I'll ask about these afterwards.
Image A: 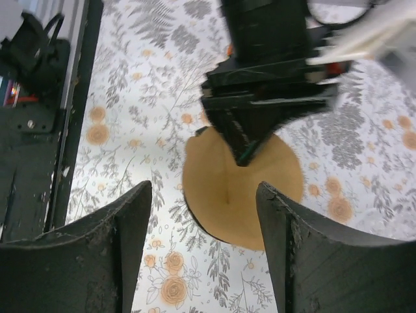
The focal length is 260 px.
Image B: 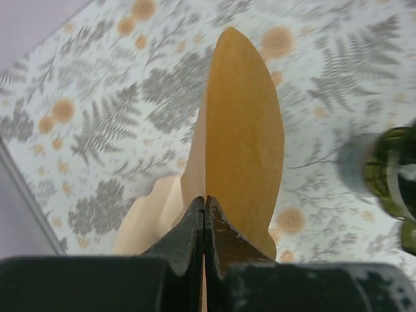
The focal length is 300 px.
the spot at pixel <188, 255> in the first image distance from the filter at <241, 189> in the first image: 20 cm
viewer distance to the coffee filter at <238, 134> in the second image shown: 15 cm
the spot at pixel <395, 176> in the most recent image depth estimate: 22 cm
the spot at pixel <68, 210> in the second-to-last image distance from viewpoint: 41 cm
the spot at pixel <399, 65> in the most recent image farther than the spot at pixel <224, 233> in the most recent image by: 32 cm
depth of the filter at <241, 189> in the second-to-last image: 27 cm
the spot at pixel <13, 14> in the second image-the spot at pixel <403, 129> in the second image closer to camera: the spot at pixel <403, 129> in the second image
